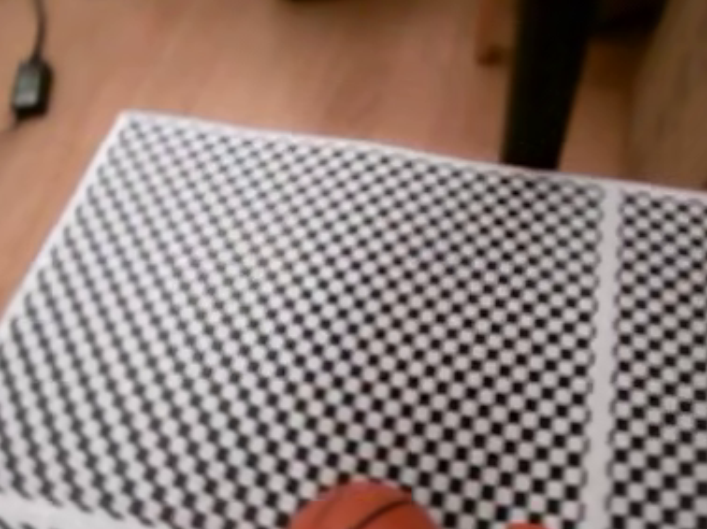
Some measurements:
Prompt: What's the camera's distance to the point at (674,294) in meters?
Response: 0.299

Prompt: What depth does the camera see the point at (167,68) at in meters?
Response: 1.104

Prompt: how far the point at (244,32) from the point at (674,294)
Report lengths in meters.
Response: 0.994

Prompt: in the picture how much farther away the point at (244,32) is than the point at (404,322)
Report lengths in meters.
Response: 0.835

